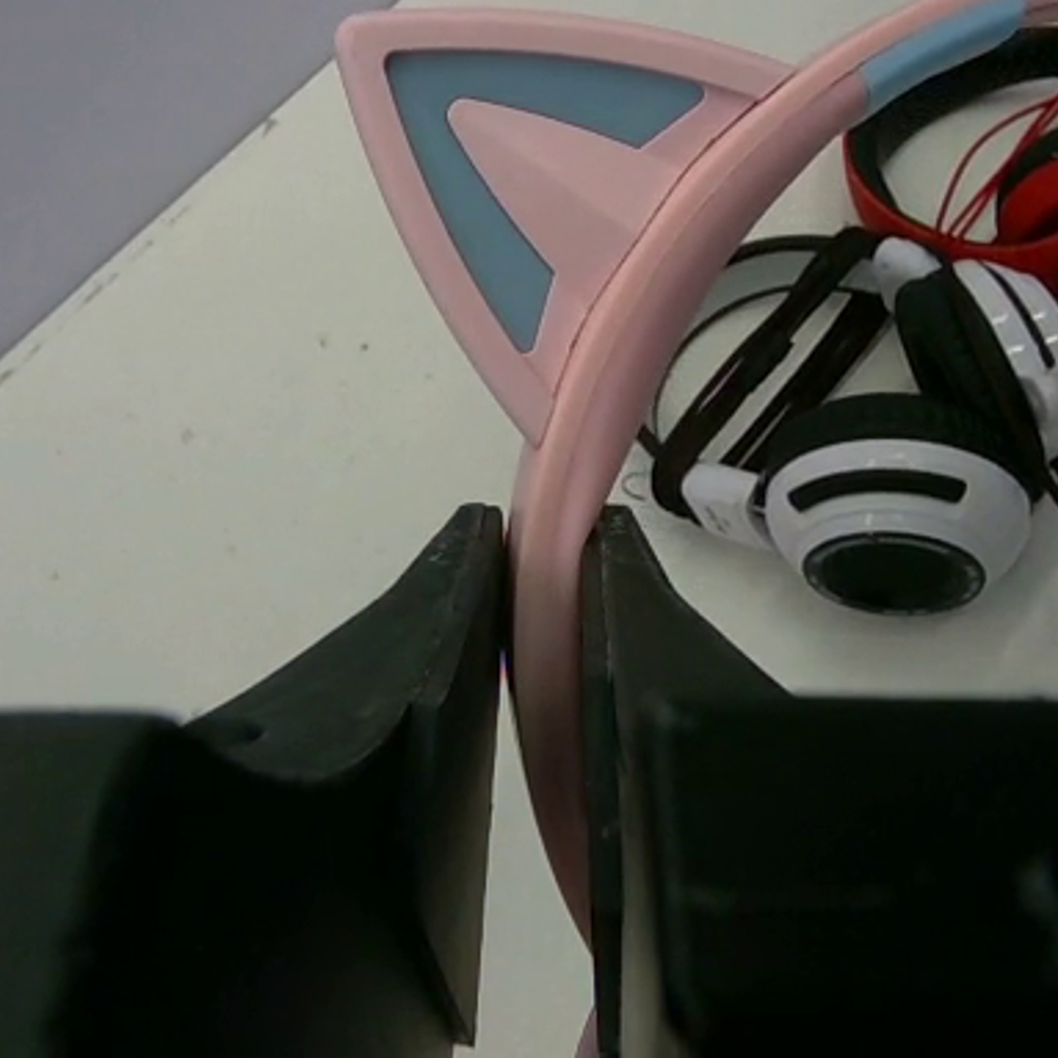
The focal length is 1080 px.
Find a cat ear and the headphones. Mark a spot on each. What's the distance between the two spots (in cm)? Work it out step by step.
Cat ear: at (526, 133), depth ≈ 12.6 cm
Headphones: at (893, 498), depth ≈ 37.2 cm
Gap across the image ≈ 13.0 cm
Depth gap = 37.2 − 12.6 = 24.6 cm
Distance = √(gap across the image² + depth gap²) = √(13.0² + 24.6²) = 27.8 cm
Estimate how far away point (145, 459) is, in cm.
58.2
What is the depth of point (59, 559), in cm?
56.0
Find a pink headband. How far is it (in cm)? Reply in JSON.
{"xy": [628, 222], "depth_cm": 12.8}
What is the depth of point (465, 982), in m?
0.099
